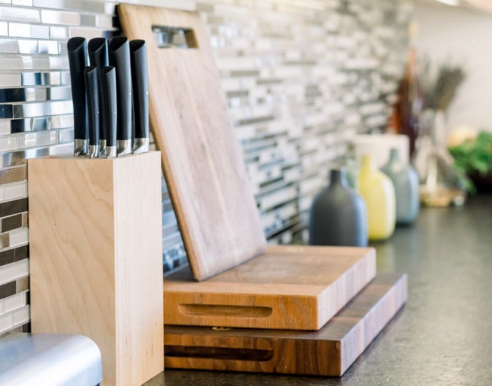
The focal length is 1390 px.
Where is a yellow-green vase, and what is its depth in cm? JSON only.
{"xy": [377, 200], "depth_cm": 252.3}
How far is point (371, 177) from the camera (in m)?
2.538
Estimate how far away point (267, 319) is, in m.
1.686
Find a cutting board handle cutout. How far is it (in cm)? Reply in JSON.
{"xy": [218, 353], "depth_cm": 167.5}
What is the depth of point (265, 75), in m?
2.373
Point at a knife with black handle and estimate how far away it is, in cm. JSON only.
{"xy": [79, 92], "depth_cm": 158.9}
